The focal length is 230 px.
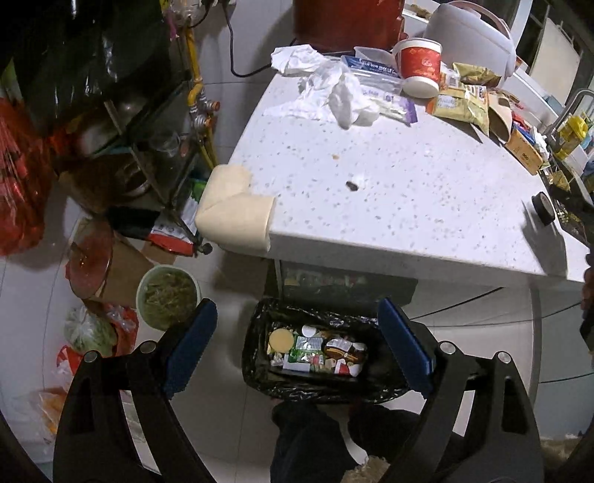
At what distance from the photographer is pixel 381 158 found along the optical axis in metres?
0.19

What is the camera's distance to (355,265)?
0.18m

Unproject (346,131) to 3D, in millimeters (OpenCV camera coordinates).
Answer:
(48, -109, 205)

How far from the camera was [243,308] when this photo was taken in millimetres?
887

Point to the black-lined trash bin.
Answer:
[256,353]

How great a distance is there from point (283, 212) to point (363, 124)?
13.9 cm

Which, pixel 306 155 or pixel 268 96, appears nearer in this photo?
pixel 306 155

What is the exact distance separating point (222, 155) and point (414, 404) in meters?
1.36

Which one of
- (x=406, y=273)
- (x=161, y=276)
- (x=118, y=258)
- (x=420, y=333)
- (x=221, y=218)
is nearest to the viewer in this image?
(x=420, y=333)

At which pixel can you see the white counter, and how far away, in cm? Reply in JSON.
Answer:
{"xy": [390, 193], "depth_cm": 17.3}

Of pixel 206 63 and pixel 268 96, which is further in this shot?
pixel 206 63

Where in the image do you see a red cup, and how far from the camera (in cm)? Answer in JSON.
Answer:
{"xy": [421, 67], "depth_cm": 20.5}

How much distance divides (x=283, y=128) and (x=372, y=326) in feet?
1.54

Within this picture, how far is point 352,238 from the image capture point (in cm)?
15.3

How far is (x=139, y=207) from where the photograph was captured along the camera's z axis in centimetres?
64.7

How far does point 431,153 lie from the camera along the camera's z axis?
204 millimetres

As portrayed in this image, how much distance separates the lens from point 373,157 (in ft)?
0.62

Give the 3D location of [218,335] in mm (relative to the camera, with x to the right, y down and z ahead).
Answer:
(-324, 378, 827)

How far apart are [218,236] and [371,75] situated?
0.27m

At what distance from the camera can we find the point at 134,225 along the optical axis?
88.1 cm
